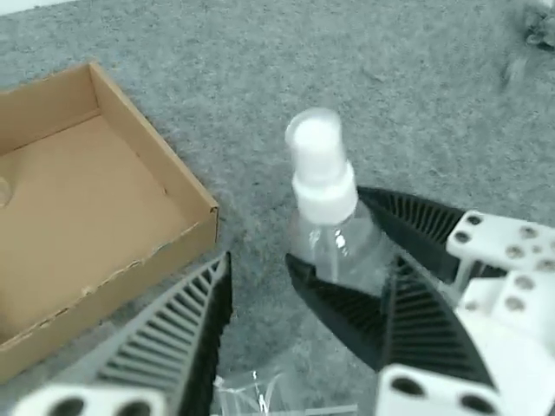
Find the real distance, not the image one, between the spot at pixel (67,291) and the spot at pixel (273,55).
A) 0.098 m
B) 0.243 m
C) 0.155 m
B
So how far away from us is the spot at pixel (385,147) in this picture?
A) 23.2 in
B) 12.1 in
B
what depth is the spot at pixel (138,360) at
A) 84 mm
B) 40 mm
A
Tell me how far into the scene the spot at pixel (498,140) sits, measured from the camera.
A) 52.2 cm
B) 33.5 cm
B
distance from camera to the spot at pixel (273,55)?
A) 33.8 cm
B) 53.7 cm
A
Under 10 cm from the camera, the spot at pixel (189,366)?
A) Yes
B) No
A
